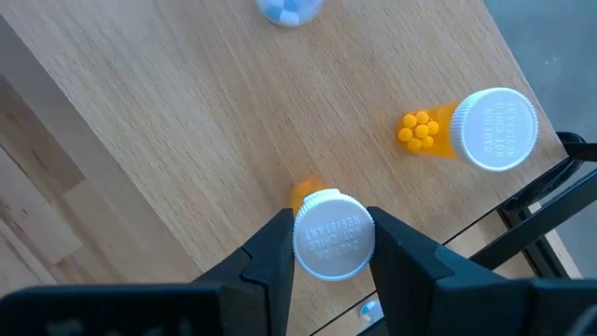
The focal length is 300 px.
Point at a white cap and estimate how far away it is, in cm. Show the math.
Location: (334, 228)
Endpoints: (314, 275), (352, 198)
Span in the image = sqrt((352 - 314)**2 + (275 - 198)**2) = 86 px
Real span ~ 2.6 cm
Distance = focal length * real span / span in the image = 300 * 2.6 / 86 = 9.1 cm
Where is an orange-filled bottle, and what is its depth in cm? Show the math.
Location: (478, 130)
Endpoints: (460, 158), (475, 92)
Span in the image = sqrt((475 - 460)**2 + (158 - 92)**2) = 68 px
Real span ~ 2.1 cm
Distance = focal length * real span / span in the image = 300 * 2.1 / 68 = 9.3 cm
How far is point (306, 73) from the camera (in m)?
0.147
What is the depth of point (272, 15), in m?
0.139
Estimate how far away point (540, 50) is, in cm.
108.8
